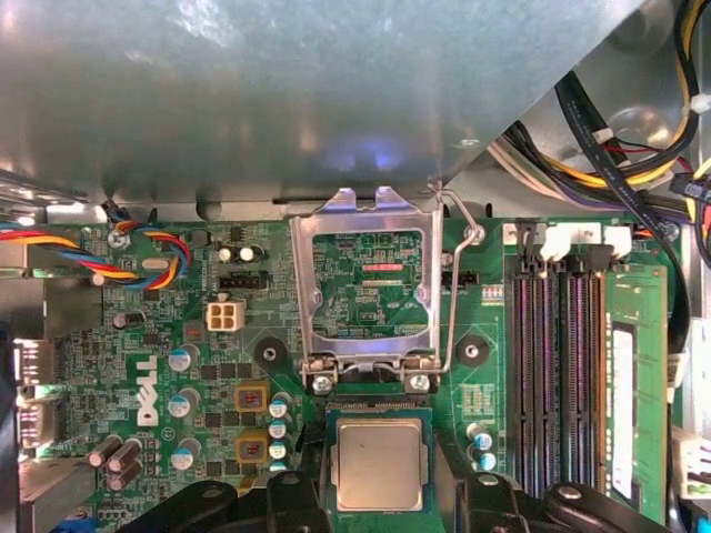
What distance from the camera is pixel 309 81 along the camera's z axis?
2.51 inches

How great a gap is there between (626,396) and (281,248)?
0.420 ft

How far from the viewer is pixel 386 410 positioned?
0.507 ft

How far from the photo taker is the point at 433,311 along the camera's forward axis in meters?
0.15

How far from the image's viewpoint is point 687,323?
0.15 m

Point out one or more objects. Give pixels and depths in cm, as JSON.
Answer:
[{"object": "square silver cpu", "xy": [378, 465], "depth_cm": 15.2}]

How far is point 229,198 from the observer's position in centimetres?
16.4

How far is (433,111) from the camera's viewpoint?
0.251 feet

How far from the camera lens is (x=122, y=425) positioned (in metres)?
0.16

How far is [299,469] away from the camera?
12.0cm

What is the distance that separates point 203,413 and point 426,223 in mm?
108

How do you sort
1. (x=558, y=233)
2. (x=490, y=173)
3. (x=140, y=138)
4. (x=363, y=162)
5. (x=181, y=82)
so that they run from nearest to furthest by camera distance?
(x=181, y=82) < (x=140, y=138) < (x=363, y=162) < (x=558, y=233) < (x=490, y=173)

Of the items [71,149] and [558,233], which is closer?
[71,149]

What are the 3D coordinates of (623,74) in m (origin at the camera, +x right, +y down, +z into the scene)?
(0.108, -0.080, 0.176)

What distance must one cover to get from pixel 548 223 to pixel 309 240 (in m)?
0.08

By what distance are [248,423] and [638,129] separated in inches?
7.58

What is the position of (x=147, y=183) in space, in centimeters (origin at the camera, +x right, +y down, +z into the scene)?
(-6.4, -2.7, 13.4)

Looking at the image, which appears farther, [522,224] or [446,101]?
[522,224]
